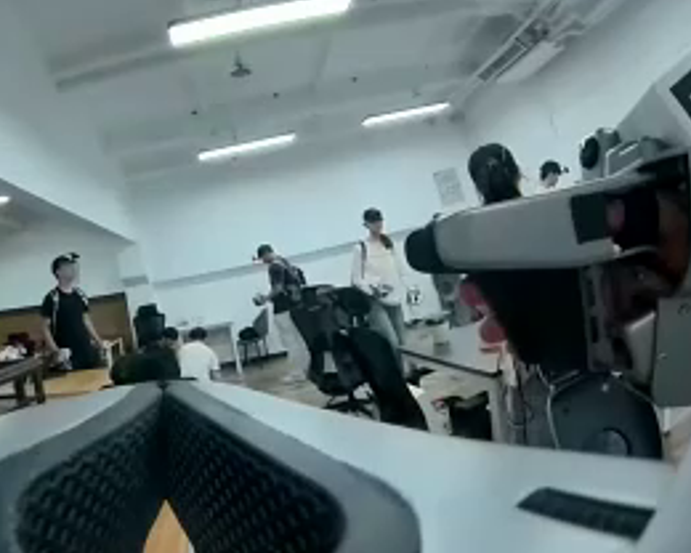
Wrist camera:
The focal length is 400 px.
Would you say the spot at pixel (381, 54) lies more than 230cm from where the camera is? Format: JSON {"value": true}
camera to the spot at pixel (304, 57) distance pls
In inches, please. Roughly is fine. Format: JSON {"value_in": 166}
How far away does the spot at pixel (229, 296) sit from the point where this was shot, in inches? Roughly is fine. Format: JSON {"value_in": 232}
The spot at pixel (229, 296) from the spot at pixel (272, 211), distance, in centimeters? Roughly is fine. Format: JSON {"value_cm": 143}
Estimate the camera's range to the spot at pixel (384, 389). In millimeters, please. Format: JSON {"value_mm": 1834}
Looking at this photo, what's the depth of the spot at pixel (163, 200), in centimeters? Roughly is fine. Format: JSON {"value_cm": 544}
